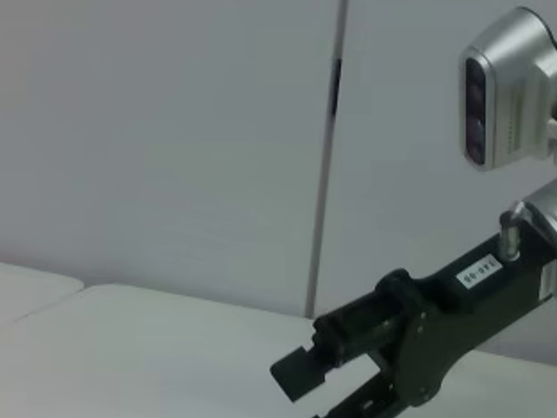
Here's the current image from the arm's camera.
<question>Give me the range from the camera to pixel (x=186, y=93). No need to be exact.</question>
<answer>Somewhere near 86 centimeters.</answer>
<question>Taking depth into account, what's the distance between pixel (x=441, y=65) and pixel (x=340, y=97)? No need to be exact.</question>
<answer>Just about 8 centimeters.</answer>
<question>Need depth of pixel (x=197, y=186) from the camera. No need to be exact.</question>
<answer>I'd estimate 87 centimeters.</answer>
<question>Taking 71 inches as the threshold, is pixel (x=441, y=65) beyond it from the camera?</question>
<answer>No</answer>
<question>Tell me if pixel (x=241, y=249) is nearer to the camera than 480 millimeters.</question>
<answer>No</answer>
